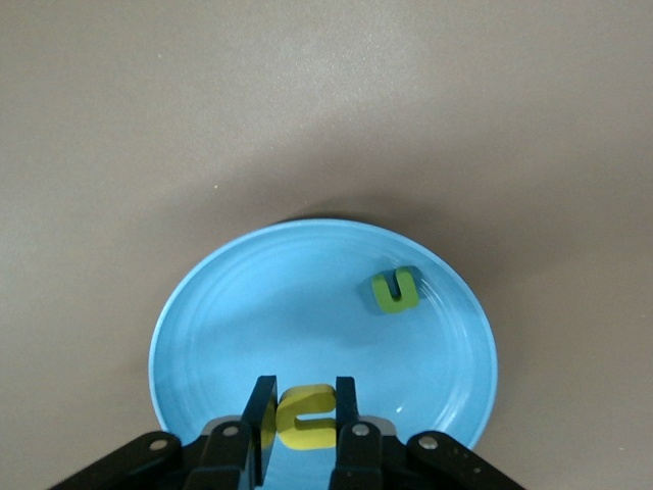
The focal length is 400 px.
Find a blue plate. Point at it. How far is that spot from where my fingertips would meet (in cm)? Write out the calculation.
Where the fingertips would meet: pixel (304, 399), depth ~ 16.4 cm
Blue plate: pixel (280, 303), depth ~ 23.2 cm
Ahead = object depth - fingertip depth = 23.2 - 16.4 = 6.8 cm
Right of the fingertips ~ -1.9 cm
Down from the fingertips ~ -3.1 cm
Straight-line distance = sqrt(ahead**2 + right**2 + down**2) = sqrt(6.8**2 + (-1.9)**2 + (-3.1)**2) = 7.7 cm
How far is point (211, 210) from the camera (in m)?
0.222
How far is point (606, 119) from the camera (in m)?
0.208
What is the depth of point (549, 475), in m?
0.272
